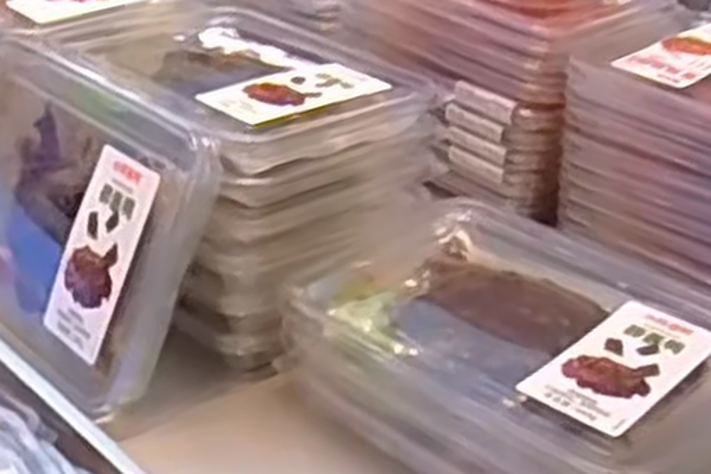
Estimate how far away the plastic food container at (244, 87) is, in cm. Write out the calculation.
Endpoints: (129, 82), (422, 82)
True size ≈ 17.1 cm
Size in the image = 422 - 129 = 293 px
Focal length ≈ 1100 px
Distance = focal length × true size / size in the image = 1100 × 17.1 / 293 = 64.2 cm
